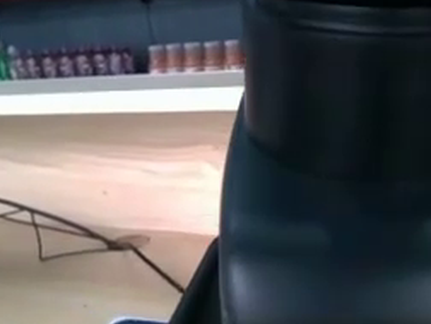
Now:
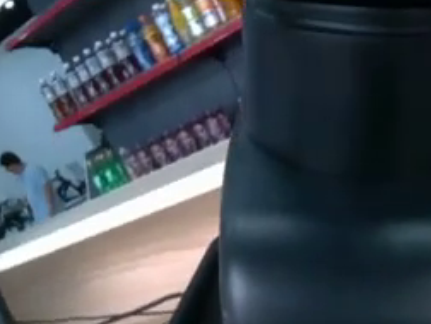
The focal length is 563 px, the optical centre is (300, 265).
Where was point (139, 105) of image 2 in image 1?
[44, 11]
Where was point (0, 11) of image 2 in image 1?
out of view
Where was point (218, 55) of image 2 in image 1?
out of view
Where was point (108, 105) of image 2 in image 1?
out of view
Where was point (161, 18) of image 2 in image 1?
out of view
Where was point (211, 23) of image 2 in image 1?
out of view
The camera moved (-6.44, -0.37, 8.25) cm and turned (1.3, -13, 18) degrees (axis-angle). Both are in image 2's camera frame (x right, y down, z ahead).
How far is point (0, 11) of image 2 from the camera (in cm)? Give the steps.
In image 1: out of view, so can't triangulate
Estimated depth ≈ 363.6 cm
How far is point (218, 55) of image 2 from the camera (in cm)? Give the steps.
In image 1: out of view, so can't triangulate
Estimated depth ≈ 189.7 cm
